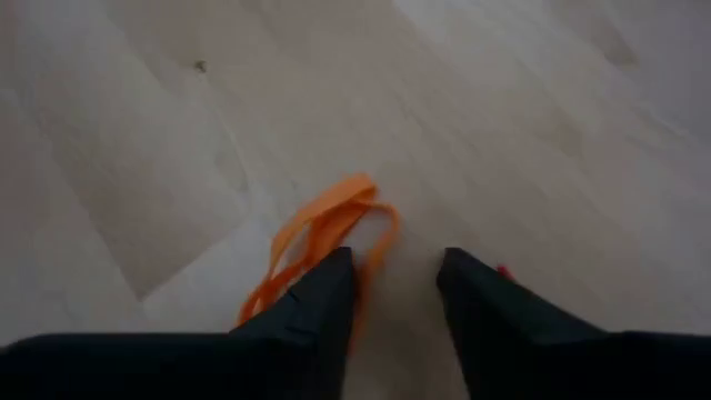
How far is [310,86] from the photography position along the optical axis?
117 millimetres

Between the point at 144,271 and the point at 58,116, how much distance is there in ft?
0.20

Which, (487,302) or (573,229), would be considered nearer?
(487,302)

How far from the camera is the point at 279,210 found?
0.11 meters

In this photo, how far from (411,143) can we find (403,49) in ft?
0.11

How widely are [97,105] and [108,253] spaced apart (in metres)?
0.05

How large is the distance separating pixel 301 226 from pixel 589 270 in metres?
0.08

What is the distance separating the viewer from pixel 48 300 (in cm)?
10.2

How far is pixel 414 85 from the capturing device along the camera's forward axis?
116 millimetres

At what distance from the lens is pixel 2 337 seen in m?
0.10

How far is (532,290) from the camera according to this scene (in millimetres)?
100

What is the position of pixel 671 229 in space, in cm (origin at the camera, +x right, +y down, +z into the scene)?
(9.0, 0.8, 10.3)

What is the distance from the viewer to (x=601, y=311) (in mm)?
98

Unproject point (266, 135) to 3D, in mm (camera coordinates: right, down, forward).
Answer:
(-29, -21, 113)

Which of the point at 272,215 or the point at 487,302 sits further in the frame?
the point at 272,215

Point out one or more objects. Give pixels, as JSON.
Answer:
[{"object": "orange rubber band", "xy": [328, 235]}]

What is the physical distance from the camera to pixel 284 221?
10.6 centimetres

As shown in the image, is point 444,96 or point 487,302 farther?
point 444,96
